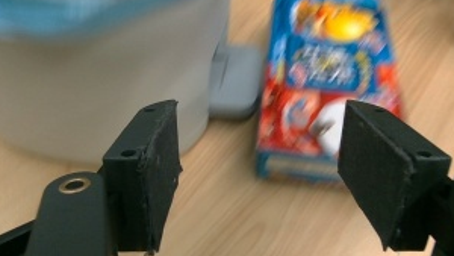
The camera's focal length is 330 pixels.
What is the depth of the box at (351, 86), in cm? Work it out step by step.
Actual size ≈ 9.2 cm
Endpoints: (265, 76), (400, 93)
Apparent size = √((400 - 265)² + (93 - 76)²) = 136 px
Depth = focal length · actual size / apparent size = 330 · 9.2 / 136 = 22.3 cm
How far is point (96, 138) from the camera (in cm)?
19.5
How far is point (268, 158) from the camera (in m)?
0.205
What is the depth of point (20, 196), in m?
0.217
